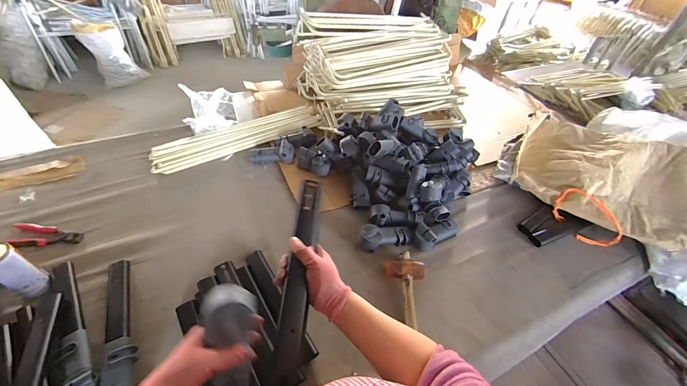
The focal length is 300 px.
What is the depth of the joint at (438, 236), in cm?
92.6
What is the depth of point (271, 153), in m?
1.078
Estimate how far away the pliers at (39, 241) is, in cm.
85.5
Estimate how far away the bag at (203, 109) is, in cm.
119.6
